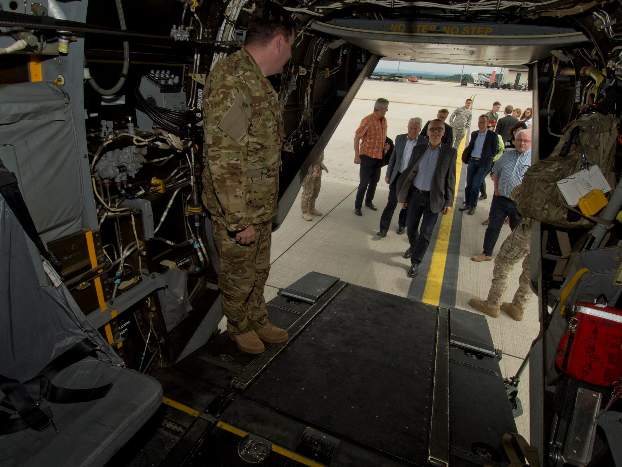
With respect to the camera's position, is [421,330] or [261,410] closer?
[261,410]

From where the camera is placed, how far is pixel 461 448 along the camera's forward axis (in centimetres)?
193

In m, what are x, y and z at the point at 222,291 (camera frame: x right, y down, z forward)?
(-0.59, 0.38, 2.49)

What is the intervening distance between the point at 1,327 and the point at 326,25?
3.12 meters

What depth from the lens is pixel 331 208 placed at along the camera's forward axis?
279 inches

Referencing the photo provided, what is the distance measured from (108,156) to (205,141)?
1.66ft

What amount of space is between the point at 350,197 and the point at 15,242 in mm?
6647

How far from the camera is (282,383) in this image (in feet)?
7.34

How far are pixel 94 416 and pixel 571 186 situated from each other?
2.86m

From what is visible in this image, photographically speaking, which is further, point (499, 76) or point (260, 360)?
point (499, 76)

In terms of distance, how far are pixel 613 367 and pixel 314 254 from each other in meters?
3.78

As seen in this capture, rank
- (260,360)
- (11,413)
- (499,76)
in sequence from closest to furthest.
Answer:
(11,413)
(260,360)
(499,76)

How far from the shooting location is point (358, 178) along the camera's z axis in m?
8.88

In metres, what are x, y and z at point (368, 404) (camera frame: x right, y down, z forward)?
(0.33, 0.97, 2.14)

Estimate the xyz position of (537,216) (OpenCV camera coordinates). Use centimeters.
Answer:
(158, -12, 264)

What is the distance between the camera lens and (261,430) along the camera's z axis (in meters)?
1.90

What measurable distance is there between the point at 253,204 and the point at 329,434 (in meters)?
1.35

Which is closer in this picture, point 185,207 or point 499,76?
point 185,207

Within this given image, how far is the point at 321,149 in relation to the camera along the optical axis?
172 inches

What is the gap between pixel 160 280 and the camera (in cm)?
248

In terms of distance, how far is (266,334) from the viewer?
263 centimetres

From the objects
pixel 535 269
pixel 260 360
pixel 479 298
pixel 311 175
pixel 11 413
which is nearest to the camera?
pixel 11 413

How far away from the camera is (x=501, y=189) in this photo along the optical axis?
4652 mm
